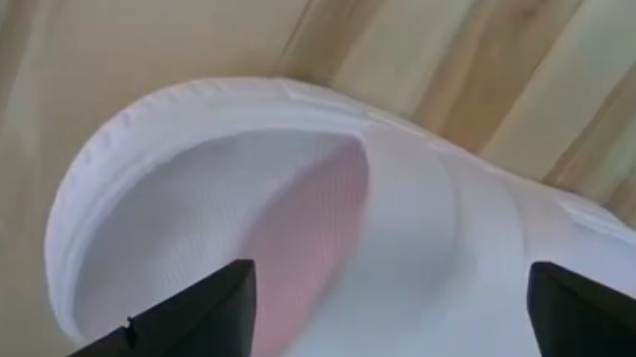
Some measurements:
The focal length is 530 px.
Find out if the spot at x=250, y=321 is farther than 5.2 cm from the camera
(yes/no) yes
Find out if the spot at x=237, y=229 is farther than 7 cm from the camera
(yes/no) yes
Find out if the spot at x=291, y=134 is farther than 18 cm from the camera
(yes/no) no
Find out if the spot at x=124, y=256 is farther than 20 cm from the camera
(yes/no) no
Find out if the spot at x=357, y=250 is farther than 18 cm from the camera
(yes/no) no
Find out if the spot at x=473, y=302 is farther than 7.4 cm from the camera
(yes/no) yes
The spot at x=41, y=170 is how far from the spot at x=473, y=302 in cm? Roughly is fine. 11 cm
What distance separates the spot at x=41, y=170 from the camera in cm? Roughly is fine. 12 cm
